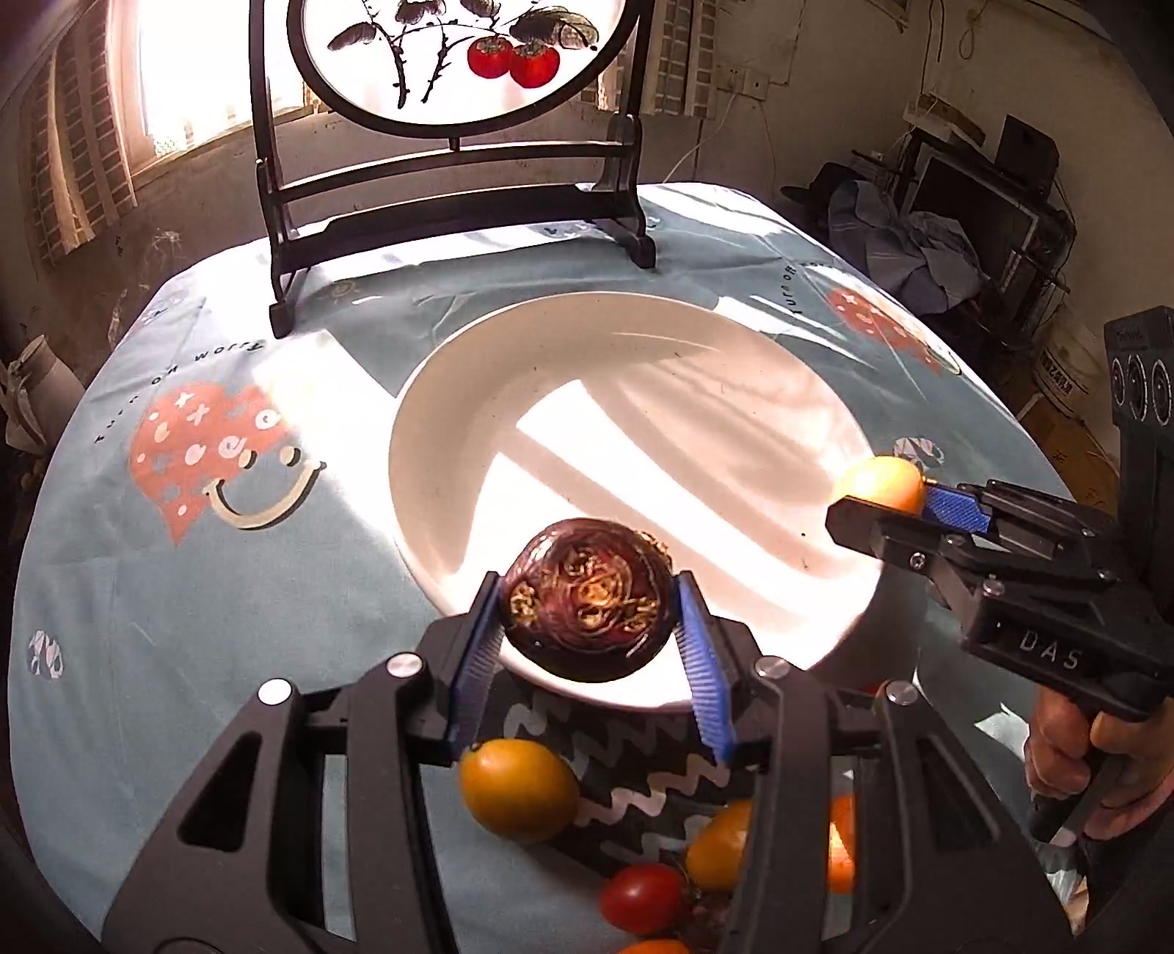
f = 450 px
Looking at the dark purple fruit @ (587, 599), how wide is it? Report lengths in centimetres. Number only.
4.2
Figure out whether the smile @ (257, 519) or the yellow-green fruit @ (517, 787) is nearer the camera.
yellow-green fruit
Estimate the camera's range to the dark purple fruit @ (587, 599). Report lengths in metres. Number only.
0.101
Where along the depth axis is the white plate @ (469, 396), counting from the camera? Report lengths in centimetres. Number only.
24.2
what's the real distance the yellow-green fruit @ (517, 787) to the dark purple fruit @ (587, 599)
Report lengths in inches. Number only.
2.9
